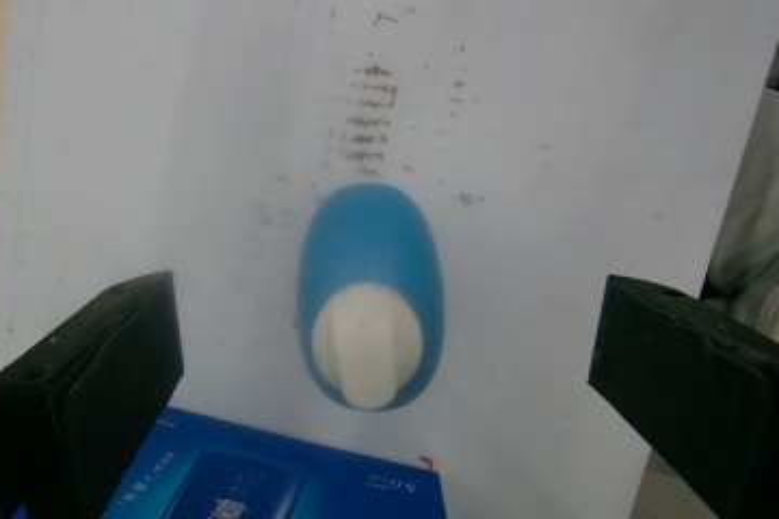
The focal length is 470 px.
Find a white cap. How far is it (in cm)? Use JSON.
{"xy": [366, 338], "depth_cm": 13.5}
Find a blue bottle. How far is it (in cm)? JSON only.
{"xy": [371, 280], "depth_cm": 14.8}
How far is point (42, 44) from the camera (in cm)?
33.1
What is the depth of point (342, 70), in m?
0.313
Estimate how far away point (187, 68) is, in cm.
32.3
